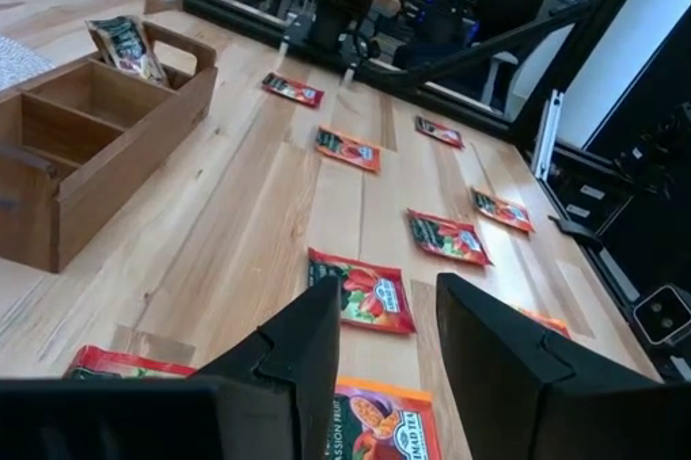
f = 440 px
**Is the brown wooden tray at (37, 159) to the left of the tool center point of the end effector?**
yep

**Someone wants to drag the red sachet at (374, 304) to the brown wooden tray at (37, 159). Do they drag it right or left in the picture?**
left

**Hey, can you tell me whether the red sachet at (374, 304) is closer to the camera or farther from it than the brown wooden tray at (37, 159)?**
farther

